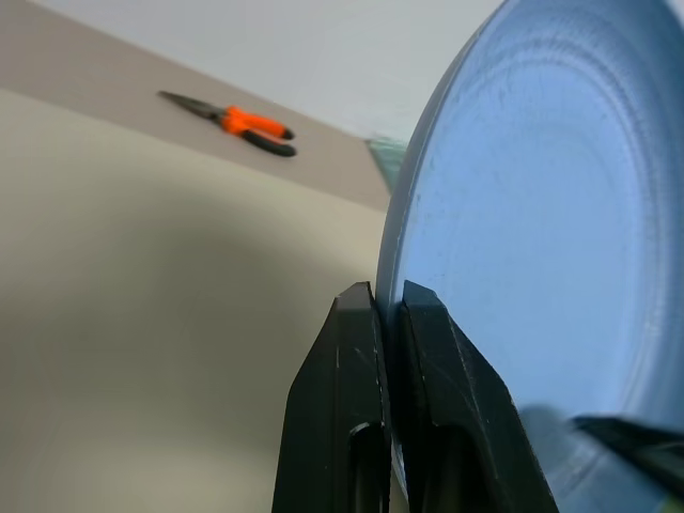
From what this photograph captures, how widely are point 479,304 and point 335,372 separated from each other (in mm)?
77

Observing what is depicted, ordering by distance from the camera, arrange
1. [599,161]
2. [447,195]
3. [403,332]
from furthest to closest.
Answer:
[599,161], [447,195], [403,332]

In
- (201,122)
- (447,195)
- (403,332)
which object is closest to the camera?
(403,332)

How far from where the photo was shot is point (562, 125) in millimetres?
147

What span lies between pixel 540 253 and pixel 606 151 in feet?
0.195

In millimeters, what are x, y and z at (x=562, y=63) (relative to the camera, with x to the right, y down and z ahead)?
(75, -66, 141)

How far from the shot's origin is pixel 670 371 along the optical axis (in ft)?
0.634

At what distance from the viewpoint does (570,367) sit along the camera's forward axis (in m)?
0.171

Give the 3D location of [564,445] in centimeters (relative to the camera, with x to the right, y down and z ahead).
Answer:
(9.1, 7.6, 16.9)

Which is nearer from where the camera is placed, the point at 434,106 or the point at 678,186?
the point at 434,106

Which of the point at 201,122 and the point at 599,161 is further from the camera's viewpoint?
the point at 201,122

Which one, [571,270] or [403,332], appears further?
[571,270]

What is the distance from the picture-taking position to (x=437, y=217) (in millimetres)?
117

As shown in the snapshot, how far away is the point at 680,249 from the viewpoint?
19.7cm

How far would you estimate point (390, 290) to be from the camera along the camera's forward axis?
3.21 inches

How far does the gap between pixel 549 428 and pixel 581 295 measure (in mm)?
55

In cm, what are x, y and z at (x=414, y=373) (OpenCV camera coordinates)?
(1.2, 1.9, 6.8)

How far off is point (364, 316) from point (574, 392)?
14.4cm

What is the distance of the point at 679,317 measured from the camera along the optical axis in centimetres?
19.6

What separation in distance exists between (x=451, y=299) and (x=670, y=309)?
0.146m

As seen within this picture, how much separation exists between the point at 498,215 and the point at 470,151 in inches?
0.90

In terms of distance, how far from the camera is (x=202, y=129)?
1.557 ft

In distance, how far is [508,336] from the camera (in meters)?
0.140
